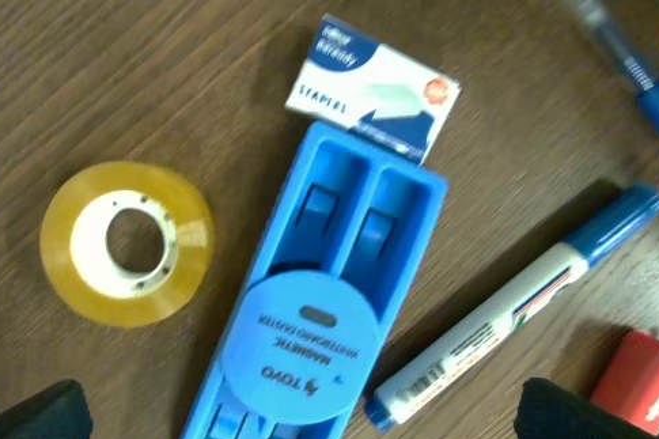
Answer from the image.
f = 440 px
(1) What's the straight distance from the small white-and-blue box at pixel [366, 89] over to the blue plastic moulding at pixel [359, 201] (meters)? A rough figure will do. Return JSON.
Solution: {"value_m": 0.04}
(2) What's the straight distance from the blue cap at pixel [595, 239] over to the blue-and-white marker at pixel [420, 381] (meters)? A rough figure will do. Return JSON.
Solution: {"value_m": 0.09}
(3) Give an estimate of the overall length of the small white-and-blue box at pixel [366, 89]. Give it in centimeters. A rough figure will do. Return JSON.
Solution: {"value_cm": 5}
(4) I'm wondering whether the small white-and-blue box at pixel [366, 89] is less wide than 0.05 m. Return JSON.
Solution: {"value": true}
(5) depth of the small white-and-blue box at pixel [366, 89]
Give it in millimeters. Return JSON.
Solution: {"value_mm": 147}
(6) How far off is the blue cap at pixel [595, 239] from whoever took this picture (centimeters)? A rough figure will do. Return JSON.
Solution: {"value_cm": 17}
